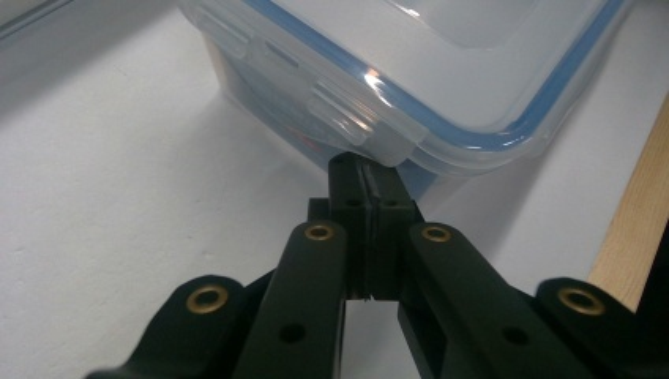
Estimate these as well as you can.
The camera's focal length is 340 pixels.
> Quick one: depth of the lid clip at <347, 127>? Answer in centimeters.
8.6 centimeters
